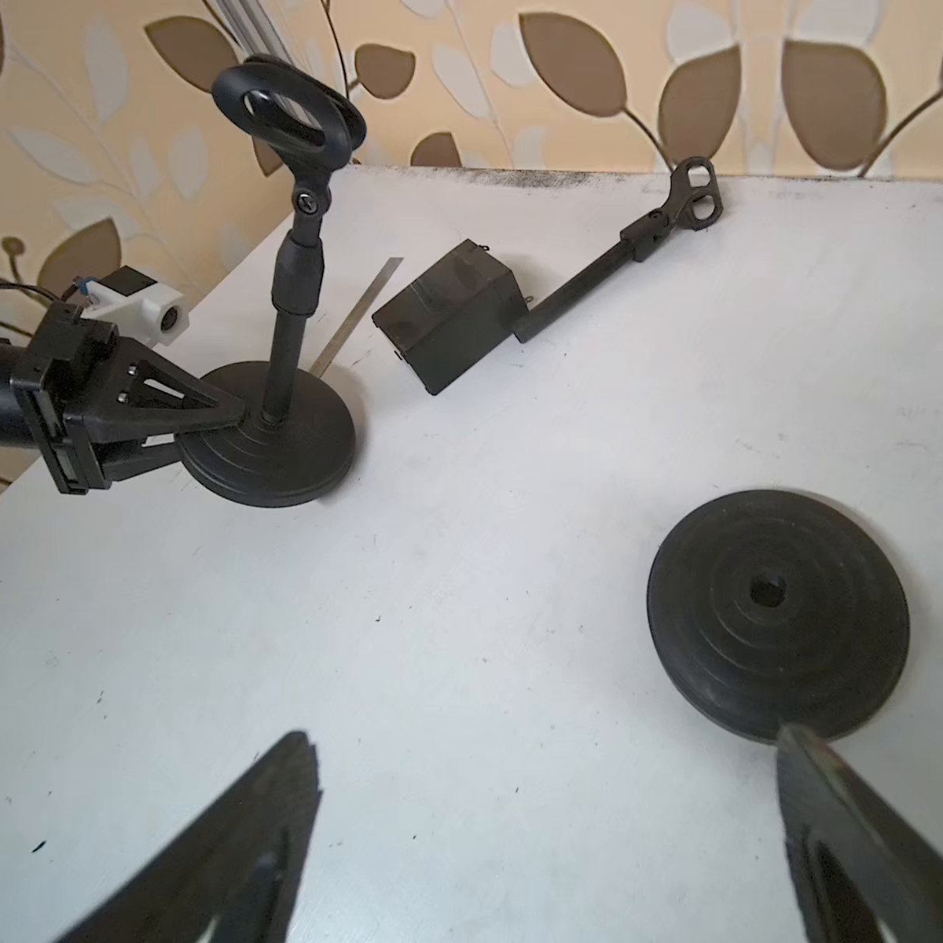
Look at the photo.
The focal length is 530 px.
| wrist image vertical delta from the gripper's centerline to the loose black rod seen at column 595, row 276 (cm; use signs: + is down) | -2.5 |
| approach-axis distance from the fingertips to the loose black rod seen at column 595, row 276 (cm) | 36.4 |
| the loose black rod seen at column 595, row 276 horizontal side vs hand | right |
